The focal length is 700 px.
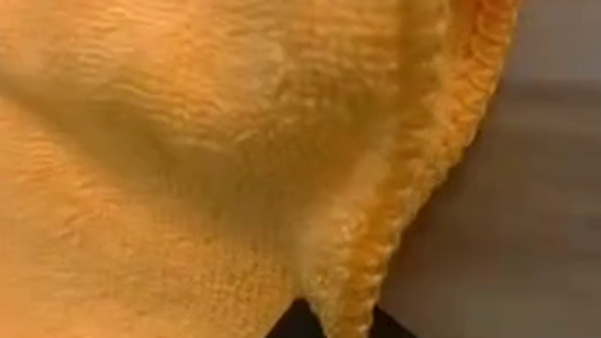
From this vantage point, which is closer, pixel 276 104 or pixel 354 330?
pixel 354 330

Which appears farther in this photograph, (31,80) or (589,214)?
(31,80)

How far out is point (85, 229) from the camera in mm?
137

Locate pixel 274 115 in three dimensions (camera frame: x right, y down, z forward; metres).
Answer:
(-0.004, -0.008, 0.113)

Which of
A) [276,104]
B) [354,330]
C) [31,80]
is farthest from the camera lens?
[31,80]

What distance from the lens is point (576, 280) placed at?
0.105 meters

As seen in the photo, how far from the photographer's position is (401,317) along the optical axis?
0.117 m

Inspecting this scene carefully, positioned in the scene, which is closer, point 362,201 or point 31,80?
point 362,201

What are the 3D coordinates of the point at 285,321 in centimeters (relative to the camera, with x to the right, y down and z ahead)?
(-0.2, 2.1, 9.4)

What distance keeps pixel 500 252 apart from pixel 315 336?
1.45 inches

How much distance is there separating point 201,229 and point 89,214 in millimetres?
26

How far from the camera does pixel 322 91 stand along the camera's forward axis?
4.31 inches

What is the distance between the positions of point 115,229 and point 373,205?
55 millimetres

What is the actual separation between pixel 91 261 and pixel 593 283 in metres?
0.092

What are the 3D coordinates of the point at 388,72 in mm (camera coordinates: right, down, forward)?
(13, -14, 106)

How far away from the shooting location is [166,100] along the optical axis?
0.391 ft

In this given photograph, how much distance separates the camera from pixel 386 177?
0.108 m

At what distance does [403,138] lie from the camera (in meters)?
0.108

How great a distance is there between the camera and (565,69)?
0.103 m

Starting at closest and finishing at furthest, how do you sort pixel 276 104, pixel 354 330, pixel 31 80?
pixel 354 330 < pixel 276 104 < pixel 31 80

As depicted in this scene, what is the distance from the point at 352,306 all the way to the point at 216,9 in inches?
2.14

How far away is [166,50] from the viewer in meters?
0.120

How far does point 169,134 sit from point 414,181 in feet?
0.142
